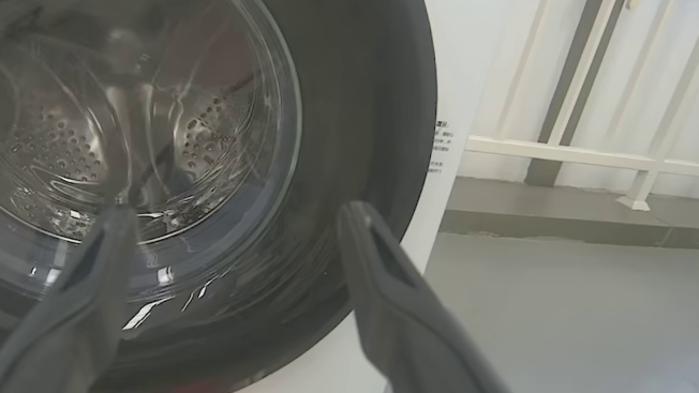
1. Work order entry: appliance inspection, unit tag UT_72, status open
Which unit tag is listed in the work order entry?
The unit tag listed is UT_72.
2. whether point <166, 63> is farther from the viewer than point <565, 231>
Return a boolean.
False
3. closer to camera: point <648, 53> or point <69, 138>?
Point <69, 138>
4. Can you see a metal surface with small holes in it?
Yes, there is a shiny metal surface with small holes visible through the round glass.
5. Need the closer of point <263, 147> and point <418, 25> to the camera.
Point <418, 25>
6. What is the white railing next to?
The white railing is next to a white wall, standing in front of it.
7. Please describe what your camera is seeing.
A front-loading washing machine with a dark round door rim and clear glass fills the left and middle of the view, with your two dark gripper fingers in front of it. To the right there is a pale grey floor, a grey ledge and a white railing against a white wall.
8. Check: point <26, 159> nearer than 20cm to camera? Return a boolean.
False
